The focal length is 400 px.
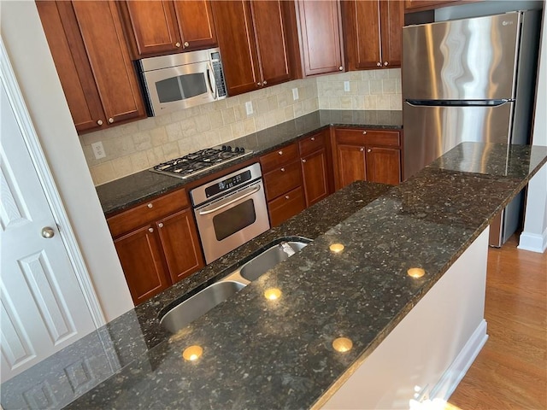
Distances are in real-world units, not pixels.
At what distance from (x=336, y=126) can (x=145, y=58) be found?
1.82 m

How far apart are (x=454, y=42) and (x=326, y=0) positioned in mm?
1211

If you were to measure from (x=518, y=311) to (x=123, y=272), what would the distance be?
7.81ft

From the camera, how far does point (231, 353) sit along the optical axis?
0.91 metres

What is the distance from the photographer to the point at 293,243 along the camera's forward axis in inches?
64.4

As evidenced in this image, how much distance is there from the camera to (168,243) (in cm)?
269

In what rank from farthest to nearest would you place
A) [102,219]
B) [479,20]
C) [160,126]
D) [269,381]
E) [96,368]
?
[160,126]
[479,20]
[102,219]
[96,368]
[269,381]

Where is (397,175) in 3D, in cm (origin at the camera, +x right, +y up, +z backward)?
(109, 26, -353)

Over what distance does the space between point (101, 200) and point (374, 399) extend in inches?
77.7

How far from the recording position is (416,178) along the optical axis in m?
1.70

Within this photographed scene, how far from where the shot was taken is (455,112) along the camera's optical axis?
2943 mm

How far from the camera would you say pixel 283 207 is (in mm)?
3504

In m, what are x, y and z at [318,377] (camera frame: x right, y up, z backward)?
(0.09, -0.35, -0.81)

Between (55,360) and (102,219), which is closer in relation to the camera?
(55,360)

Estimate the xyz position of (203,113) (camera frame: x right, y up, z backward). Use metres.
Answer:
(-0.59, 0.77, -3.39)

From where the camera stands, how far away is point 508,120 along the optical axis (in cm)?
272

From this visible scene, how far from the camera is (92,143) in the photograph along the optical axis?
2.77m

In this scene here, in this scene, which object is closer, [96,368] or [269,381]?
[269,381]

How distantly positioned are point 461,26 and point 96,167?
2.66 metres

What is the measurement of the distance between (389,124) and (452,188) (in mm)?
2020

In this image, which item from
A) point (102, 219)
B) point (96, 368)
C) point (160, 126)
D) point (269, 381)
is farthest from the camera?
point (160, 126)

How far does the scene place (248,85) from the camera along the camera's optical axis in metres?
3.29

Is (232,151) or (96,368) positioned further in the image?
(232,151)
